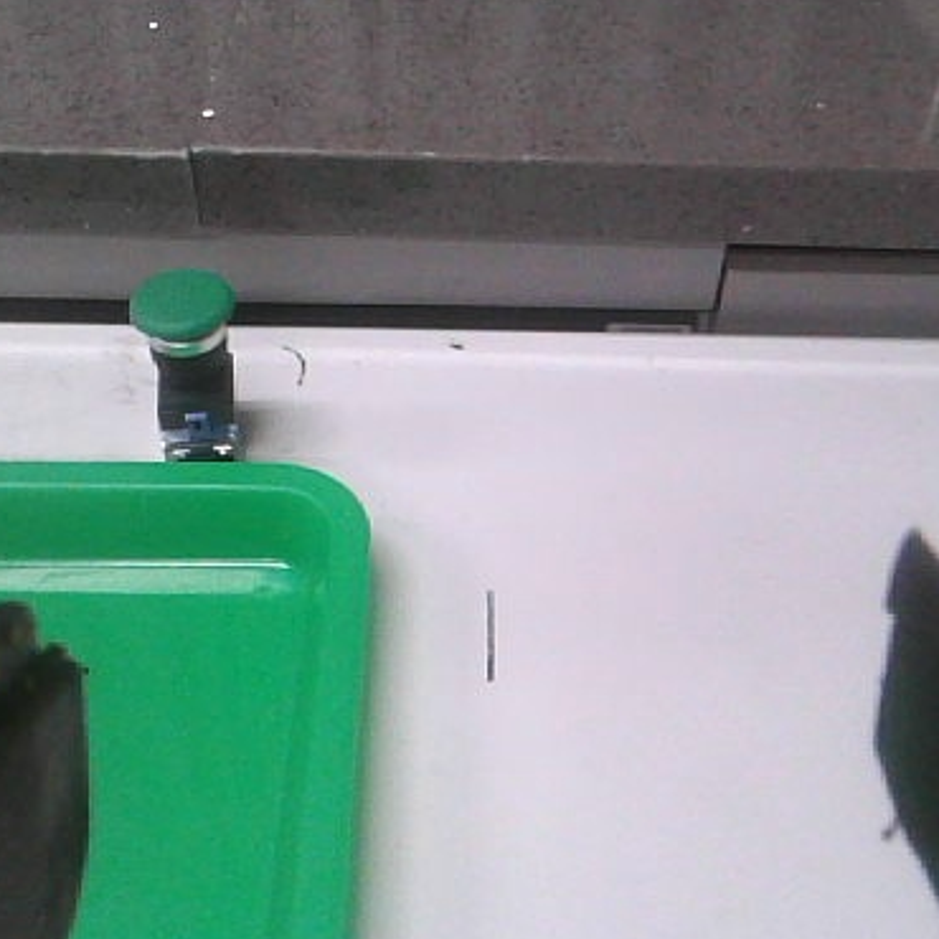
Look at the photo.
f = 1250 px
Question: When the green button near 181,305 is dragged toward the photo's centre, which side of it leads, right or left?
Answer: Right

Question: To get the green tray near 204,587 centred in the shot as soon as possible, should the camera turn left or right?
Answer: Left

